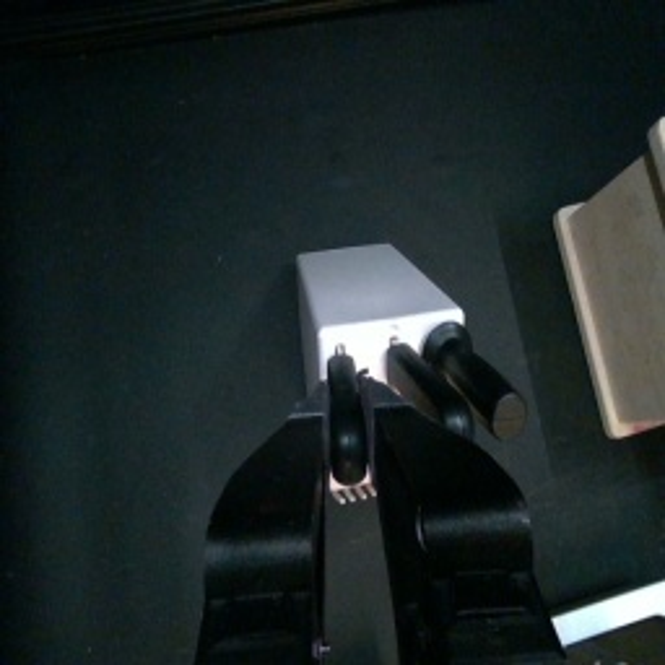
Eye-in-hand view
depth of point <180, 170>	342 millimetres
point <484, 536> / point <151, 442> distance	288 millimetres
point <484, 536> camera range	72 millimetres
